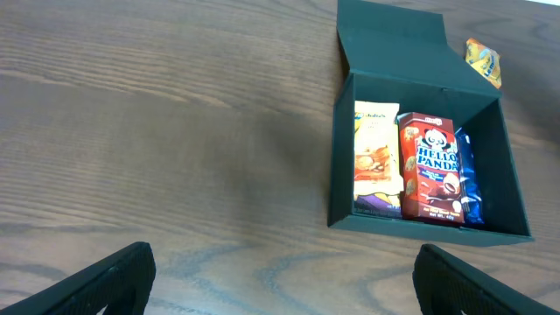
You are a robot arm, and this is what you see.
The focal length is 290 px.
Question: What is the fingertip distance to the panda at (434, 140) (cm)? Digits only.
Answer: 33.4

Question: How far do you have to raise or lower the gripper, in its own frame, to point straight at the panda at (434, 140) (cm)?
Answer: down: 6.6

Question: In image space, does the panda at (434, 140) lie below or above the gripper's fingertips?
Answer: above

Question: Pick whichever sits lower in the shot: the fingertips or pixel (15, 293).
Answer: pixel (15, 293)

